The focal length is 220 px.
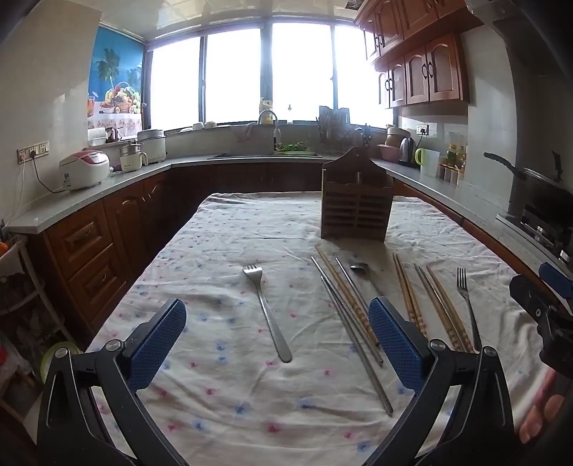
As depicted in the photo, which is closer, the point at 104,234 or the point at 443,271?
the point at 443,271

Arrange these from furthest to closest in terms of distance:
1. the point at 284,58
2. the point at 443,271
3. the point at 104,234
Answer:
the point at 284,58 > the point at 104,234 > the point at 443,271

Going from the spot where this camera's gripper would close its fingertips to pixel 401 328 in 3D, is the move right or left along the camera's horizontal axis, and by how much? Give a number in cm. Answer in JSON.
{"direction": "right", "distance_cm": 5.2}

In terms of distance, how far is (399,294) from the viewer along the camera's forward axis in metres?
0.279

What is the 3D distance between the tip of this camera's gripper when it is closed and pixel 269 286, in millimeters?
182

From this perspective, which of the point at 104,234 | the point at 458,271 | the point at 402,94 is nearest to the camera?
the point at 458,271

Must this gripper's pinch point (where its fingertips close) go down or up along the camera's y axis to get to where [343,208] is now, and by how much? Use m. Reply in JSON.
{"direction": "up", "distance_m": 0.088}

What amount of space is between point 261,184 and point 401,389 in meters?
1.427

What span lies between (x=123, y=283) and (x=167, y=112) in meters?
1.872

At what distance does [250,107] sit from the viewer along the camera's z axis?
74.75 inches

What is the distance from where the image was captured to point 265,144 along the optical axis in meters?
1.832

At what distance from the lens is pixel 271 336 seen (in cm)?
22.8

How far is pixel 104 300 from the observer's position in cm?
80.3

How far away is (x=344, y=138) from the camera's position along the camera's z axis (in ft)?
5.308

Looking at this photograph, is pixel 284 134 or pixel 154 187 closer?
pixel 154 187

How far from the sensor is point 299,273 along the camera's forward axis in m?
0.337

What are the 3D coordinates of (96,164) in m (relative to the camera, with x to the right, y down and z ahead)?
(-0.975, -0.387, 0.864)

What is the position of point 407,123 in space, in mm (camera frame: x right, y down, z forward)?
(1262, -1076, 1648)

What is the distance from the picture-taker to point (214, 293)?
29.1cm

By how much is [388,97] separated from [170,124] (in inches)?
84.69

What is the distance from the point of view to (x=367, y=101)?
1.779m

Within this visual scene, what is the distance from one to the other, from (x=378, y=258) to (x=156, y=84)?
266.2cm

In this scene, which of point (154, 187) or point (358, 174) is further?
point (154, 187)

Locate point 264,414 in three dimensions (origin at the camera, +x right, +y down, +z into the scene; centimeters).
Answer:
(-0.9, 15.3, 14.3)

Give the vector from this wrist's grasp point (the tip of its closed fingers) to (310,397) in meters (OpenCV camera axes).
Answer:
(0.032, 0.111, 0.028)

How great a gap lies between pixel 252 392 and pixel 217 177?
1.455 meters

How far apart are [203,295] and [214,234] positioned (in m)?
0.201
